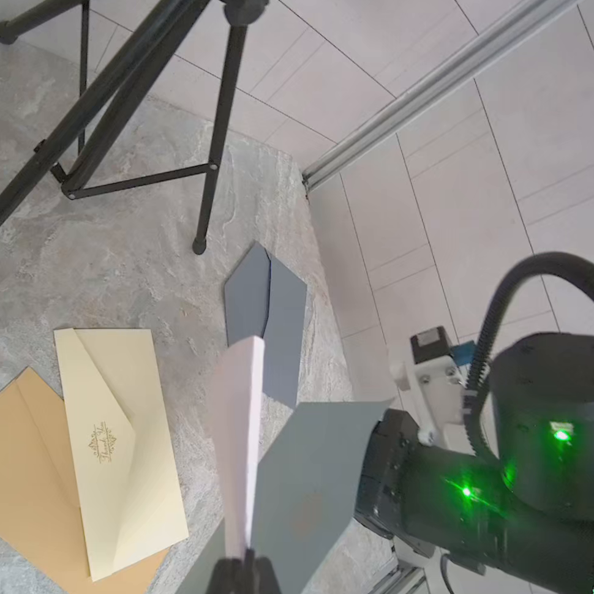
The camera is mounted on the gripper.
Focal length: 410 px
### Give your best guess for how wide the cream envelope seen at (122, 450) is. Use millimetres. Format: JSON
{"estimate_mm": 101}

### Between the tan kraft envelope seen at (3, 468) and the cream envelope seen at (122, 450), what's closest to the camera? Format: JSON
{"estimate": "tan kraft envelope"}

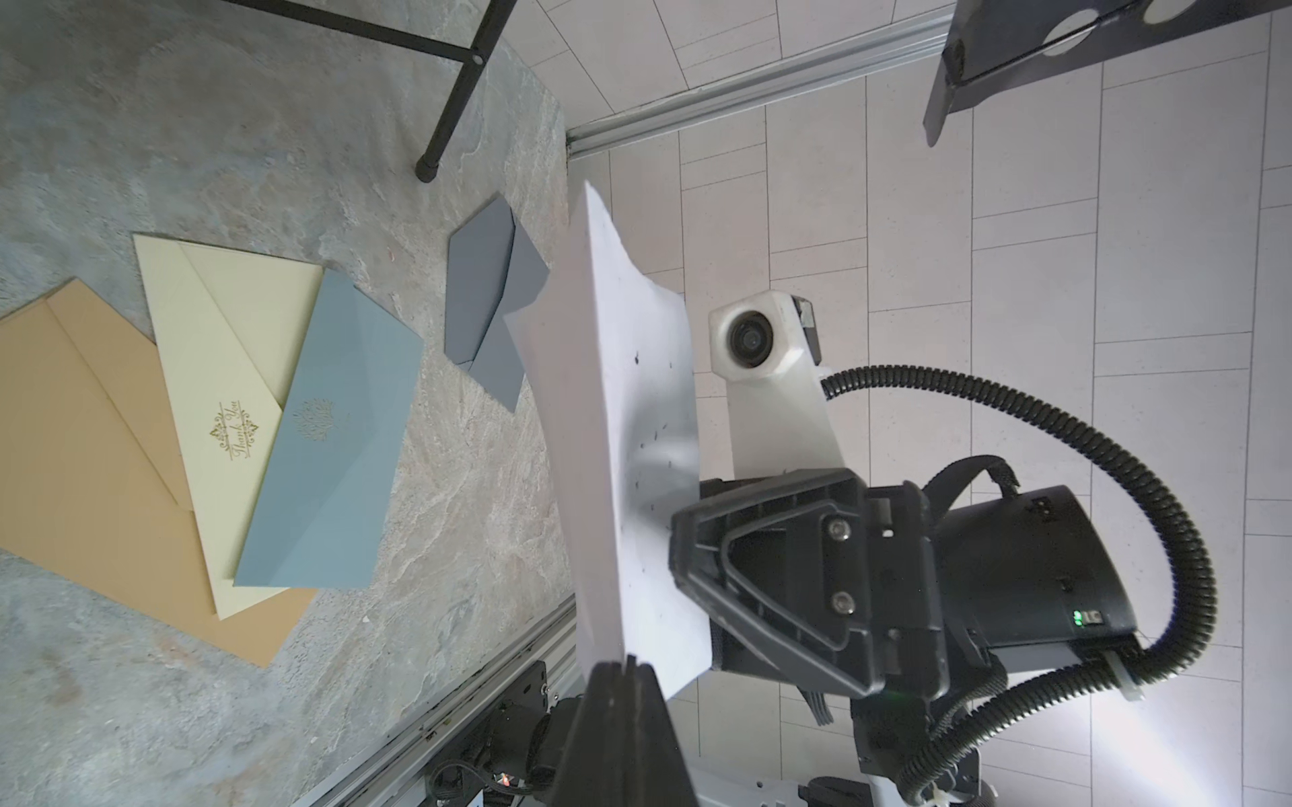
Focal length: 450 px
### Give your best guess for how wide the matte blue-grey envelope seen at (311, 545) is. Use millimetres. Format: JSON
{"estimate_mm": 95}

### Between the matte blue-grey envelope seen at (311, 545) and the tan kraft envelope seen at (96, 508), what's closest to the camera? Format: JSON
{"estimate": "tan kraft envelope"}

